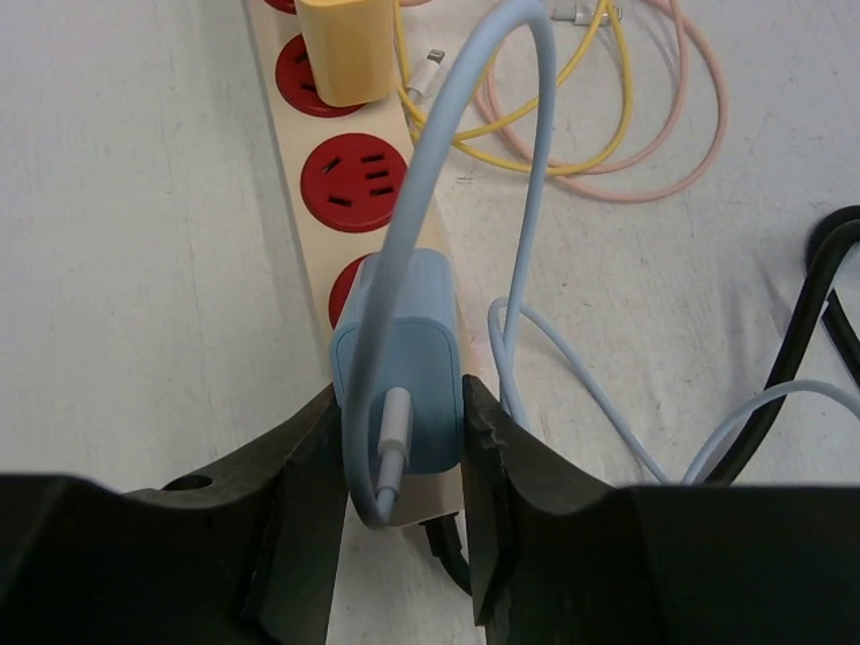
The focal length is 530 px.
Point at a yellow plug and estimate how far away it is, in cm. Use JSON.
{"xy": [347, 34], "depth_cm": 14.3}
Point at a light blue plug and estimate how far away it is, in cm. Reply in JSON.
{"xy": [422, 352], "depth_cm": 12.0}
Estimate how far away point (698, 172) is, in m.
0.217
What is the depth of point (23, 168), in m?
0.201
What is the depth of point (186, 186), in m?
0.203
